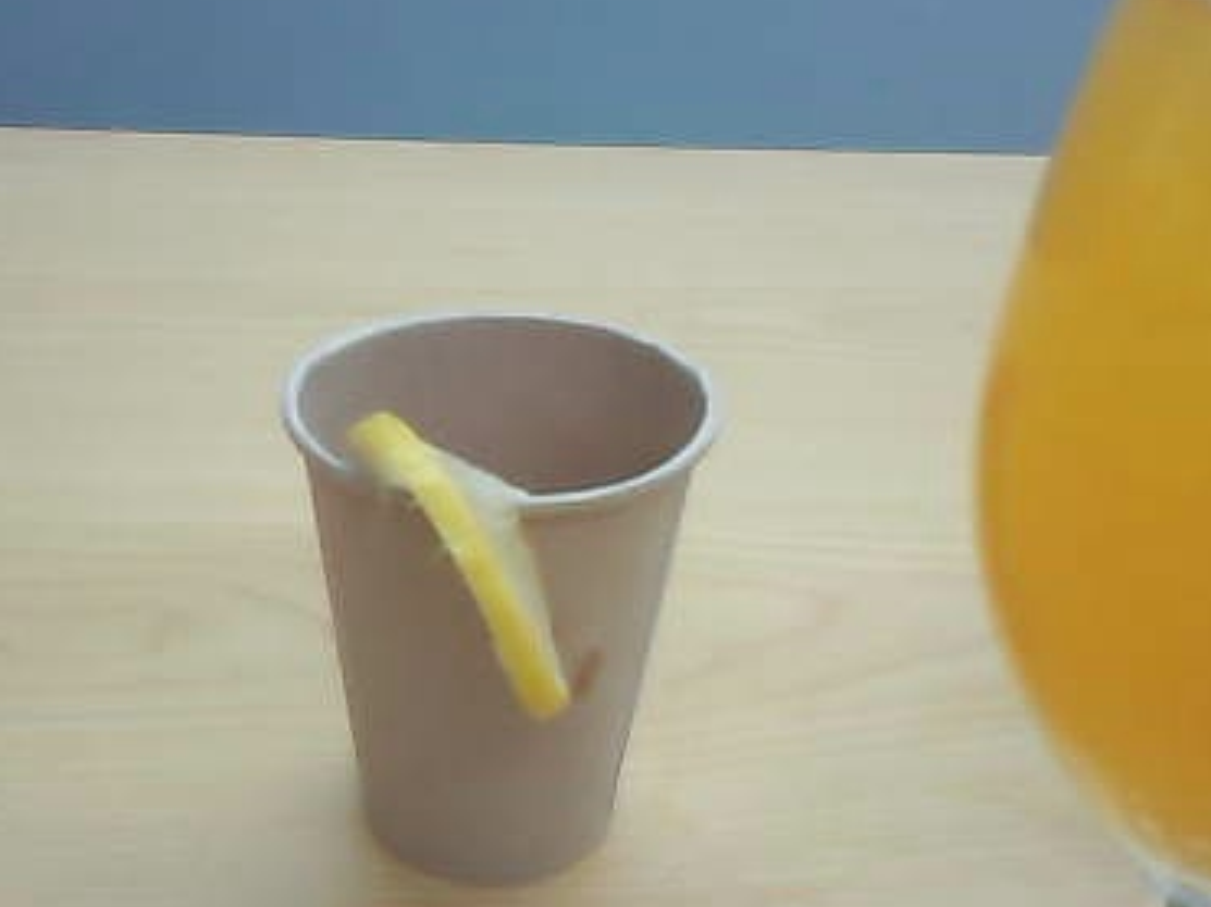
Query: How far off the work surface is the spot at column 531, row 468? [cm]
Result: roughly 6.4 centimeters
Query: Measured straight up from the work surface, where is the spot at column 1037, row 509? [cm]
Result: roughly 14.0 centimeters
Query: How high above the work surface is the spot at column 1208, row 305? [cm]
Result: roughly 16.4 centimeters
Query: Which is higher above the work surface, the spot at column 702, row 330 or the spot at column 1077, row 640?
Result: the spot at column 1077, row 640
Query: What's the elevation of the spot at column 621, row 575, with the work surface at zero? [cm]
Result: roughly 7.5 centimeters
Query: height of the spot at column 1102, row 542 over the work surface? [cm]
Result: roughly 14.1 centimeters
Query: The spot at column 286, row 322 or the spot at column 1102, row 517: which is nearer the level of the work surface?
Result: the spot at column 286, row 322
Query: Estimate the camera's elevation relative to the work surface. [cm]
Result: roughly 21.0 centimeters
